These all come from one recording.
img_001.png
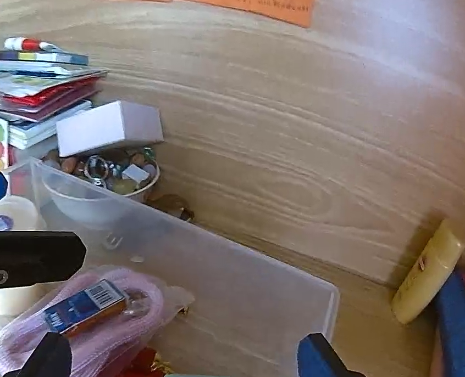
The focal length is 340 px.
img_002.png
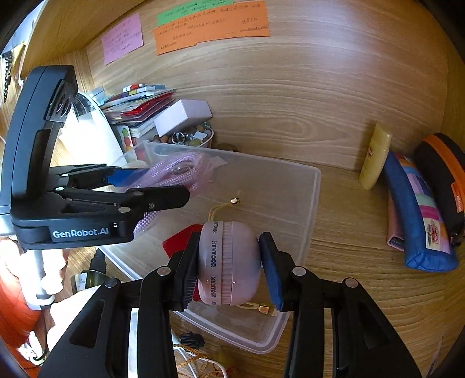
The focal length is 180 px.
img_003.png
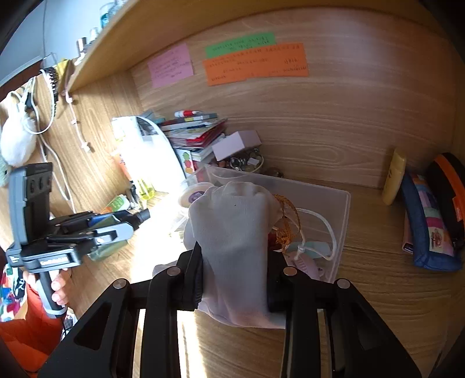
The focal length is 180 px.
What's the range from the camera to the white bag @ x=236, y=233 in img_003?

4 inches

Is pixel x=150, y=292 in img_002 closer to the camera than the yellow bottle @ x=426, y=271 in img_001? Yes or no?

Yes

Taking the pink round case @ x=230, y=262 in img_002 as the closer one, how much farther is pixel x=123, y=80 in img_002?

8 inches

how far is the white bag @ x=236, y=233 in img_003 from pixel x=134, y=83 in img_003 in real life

22 inches

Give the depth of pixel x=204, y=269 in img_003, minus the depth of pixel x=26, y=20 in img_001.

-9 inches

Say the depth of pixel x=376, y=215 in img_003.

9 inches

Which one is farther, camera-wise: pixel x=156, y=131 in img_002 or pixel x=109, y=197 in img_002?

Pixel x=156, y=131 in img_002

